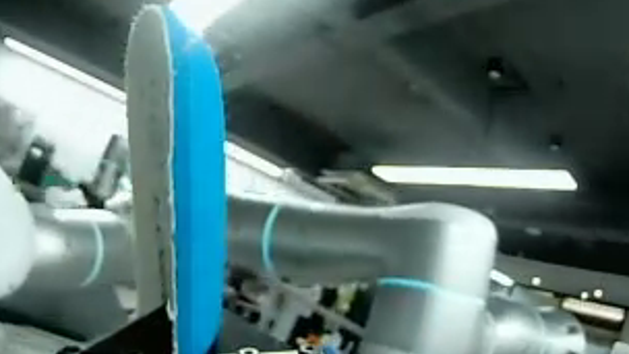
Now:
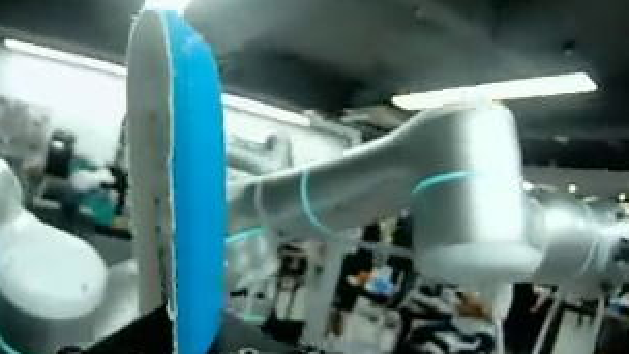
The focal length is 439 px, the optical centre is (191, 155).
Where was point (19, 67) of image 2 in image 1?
[14, 67]
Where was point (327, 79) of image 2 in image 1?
[313, 138]
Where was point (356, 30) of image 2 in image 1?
[350, 93]
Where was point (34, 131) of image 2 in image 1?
[15, 134]
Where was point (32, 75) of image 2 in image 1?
[24, 78]
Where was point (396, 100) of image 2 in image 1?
[376, 170]
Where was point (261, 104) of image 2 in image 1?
[243, 151]
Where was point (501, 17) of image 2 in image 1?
[495, 105]
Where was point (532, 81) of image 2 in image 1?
[514, 173]
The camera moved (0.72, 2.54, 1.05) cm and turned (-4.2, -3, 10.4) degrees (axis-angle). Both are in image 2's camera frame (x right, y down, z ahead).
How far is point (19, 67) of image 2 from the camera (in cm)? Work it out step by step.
Match in image 1: (14, 67)
Lens distortion: too large to triangulate
Estimated depth ≈ 462.9 cm
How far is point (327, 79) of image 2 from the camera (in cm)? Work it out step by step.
Match in image 1: (313, 138)
Lens distortion: too large to triangulate
Estimated depth ≈ 493.2 cm
